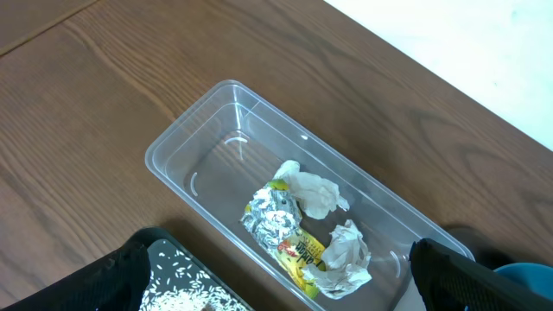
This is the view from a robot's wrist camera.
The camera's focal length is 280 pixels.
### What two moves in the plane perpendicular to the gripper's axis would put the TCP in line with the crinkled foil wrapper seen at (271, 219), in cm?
0.7 cm left, 13.1 cm down

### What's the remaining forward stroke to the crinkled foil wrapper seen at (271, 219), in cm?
approximately 18.1 cm

